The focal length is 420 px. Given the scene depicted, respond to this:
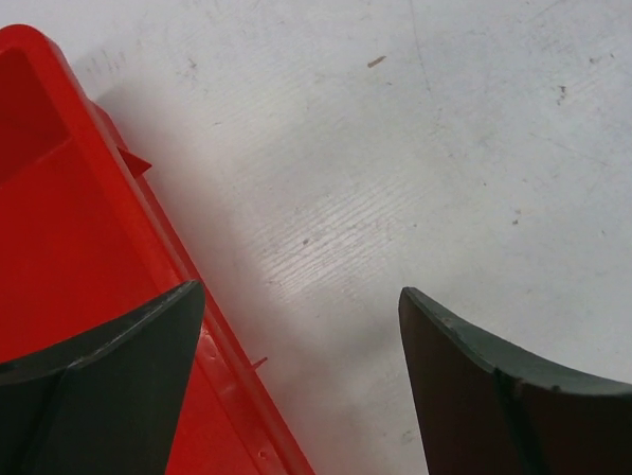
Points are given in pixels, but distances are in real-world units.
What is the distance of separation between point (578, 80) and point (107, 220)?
0.311m

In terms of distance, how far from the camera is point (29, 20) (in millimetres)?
310

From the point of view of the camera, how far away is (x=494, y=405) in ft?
0.227

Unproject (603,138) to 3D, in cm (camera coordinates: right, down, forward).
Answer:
(16.8, -5.8, 24.3)

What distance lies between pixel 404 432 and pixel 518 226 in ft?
0.453

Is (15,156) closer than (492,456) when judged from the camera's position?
No

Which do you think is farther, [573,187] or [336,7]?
[336,7]

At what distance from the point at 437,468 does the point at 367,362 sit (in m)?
0.150

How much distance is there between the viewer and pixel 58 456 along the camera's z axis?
68 millimetres

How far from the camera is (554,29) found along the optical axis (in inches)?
10.00

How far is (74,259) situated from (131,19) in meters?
0.174

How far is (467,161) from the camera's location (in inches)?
9.95

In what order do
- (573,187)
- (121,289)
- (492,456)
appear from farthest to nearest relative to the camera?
(121,289)
(573,187)
(492,456)

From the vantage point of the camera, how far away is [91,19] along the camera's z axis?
0.302 meters

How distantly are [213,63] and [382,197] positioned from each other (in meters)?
0.148

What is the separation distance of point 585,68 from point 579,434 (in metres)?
0.268

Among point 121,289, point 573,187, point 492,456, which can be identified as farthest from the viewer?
point 121,289

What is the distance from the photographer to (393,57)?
10.49 inches

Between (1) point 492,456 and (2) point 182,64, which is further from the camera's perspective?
(2) point 182,64

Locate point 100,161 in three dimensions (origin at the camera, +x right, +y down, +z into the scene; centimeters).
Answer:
(-10.7, -3.7, 20.5)

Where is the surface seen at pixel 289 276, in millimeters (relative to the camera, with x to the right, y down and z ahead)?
(-17, 24, 261)

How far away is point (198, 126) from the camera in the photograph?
0.281 meters

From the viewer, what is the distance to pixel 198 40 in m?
0.288
